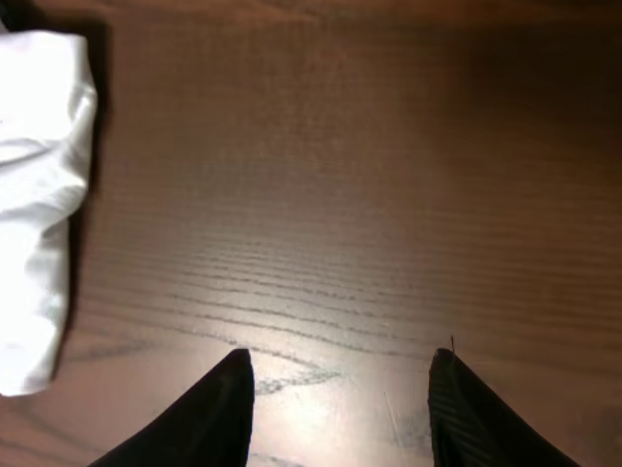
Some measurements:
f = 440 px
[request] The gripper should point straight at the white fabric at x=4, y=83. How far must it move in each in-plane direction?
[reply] left by 17.1 cm, then up by 4.5 cm
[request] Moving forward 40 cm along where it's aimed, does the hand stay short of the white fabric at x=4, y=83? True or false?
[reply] false
